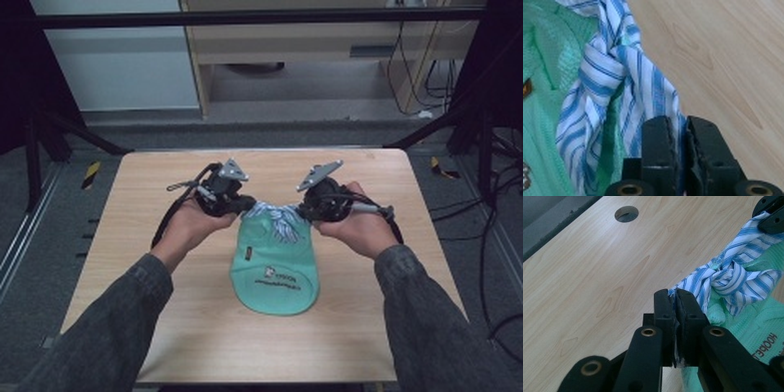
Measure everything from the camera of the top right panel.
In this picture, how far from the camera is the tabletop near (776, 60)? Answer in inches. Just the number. 12.3
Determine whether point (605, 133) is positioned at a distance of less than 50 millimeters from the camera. No.
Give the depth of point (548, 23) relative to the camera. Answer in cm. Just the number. 14.4
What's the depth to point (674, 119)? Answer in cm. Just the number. 9.2
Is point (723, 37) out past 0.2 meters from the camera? Yes.
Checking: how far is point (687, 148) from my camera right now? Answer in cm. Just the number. 9.3
